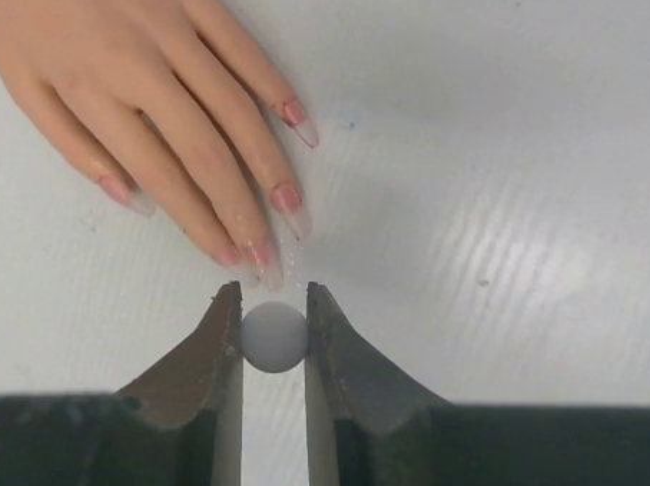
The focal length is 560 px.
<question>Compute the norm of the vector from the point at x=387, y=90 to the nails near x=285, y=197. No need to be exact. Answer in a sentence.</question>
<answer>The vector from the point at x=387, y=90 to the nails near x=285, y=197 has a length of 0.06 m.</answer>
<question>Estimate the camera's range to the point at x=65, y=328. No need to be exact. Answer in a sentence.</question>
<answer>From the lens, the point at x=65, y=328 is about 0.24 m away.</answer>
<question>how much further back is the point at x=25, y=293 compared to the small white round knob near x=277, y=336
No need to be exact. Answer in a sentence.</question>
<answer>From the camera, the point at x=25, y=293 is more distant than the small white round knob near x=277, y=336 by 0.12 m.</answer>
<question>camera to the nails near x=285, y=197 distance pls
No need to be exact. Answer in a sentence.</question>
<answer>The distance between the camera and the nails near x=285, y=197 comes out to 0.21 m.</answer>
